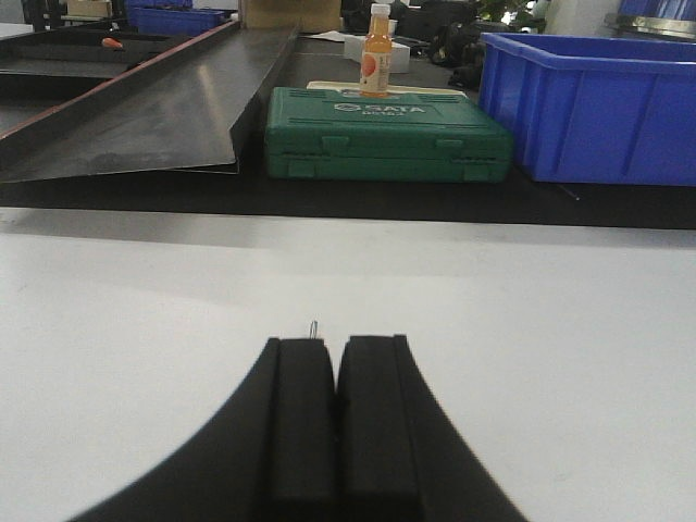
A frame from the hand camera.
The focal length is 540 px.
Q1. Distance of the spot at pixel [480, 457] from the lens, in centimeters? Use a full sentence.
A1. Looking through the camera, the spot at pixel [480, 457] is about 37.1 cm away.

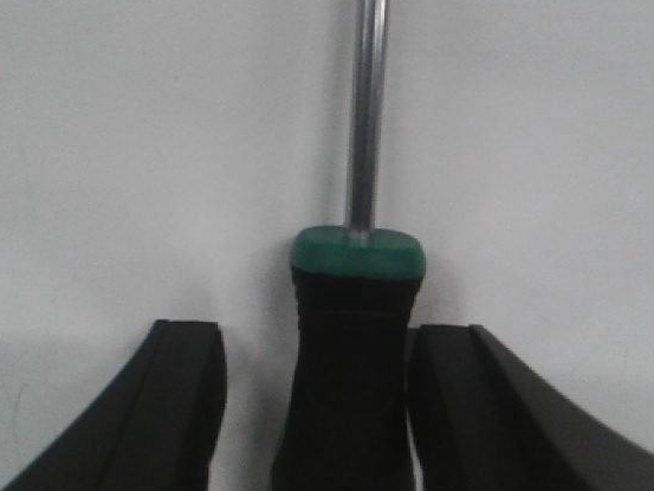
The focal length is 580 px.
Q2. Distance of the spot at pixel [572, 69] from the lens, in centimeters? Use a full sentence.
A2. Looking through the camera, the spot at pixel [572, 69] is about 11.6 cm away.

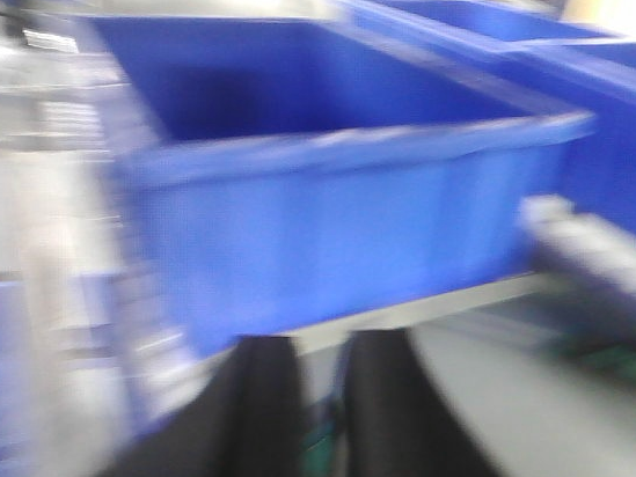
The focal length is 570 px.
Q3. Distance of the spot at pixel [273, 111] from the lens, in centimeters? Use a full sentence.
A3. Looking through the camera, the spot at pixel [273, 111] is about 85.7 cm away.

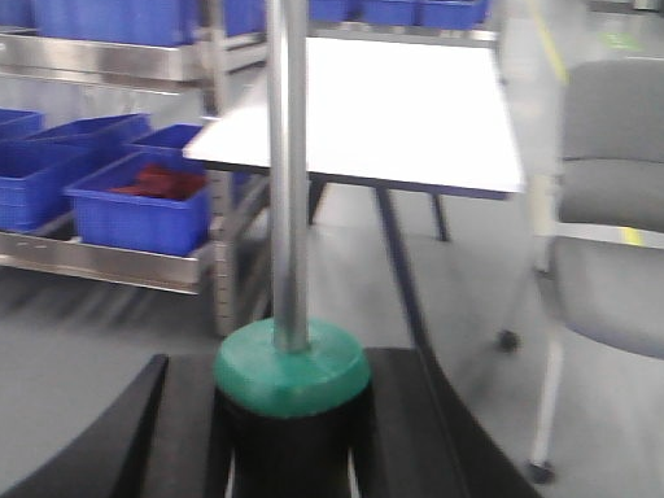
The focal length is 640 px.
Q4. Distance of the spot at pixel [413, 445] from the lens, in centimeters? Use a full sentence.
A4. Looking through the camera, the spot at pixel [413, 445] is about 9.1 cm away.

